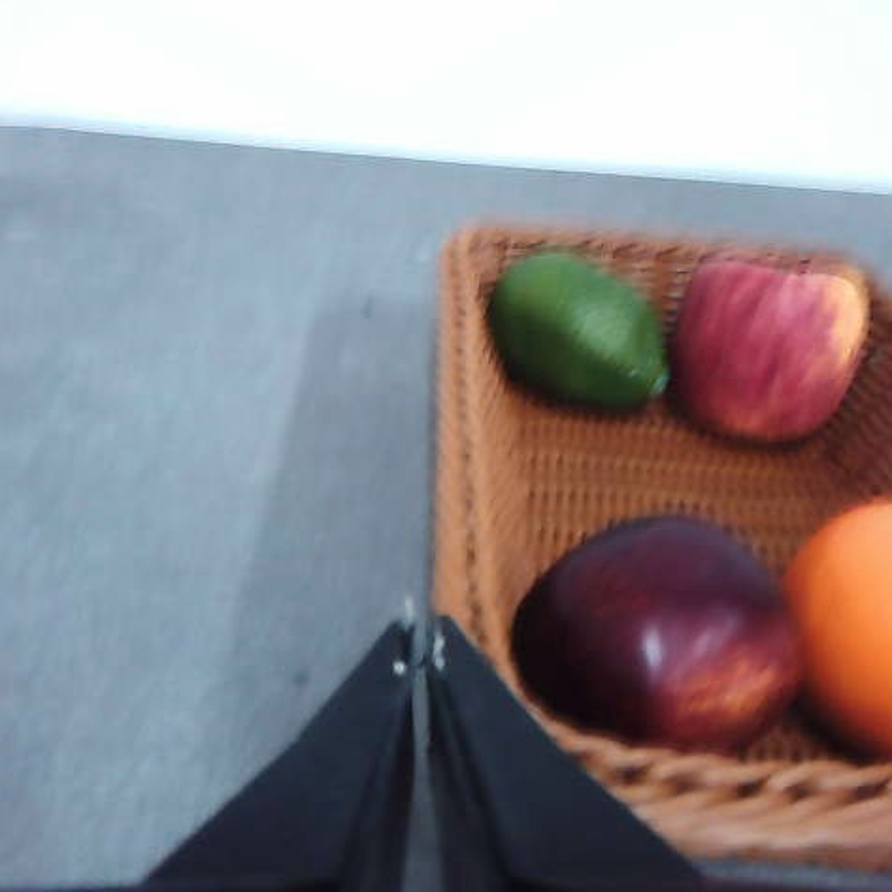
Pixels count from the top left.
the green fruit at (578, 330) maximum length	8 cm
the green fruit at (578, 330) physical width	6 cm
closer one (the dark red fruit at (660, 632), the green fruit at (578, 330))	The dark red fruit
d(the dark red fruit at (660, 632), the green fruit at (578, 330))	17 cm
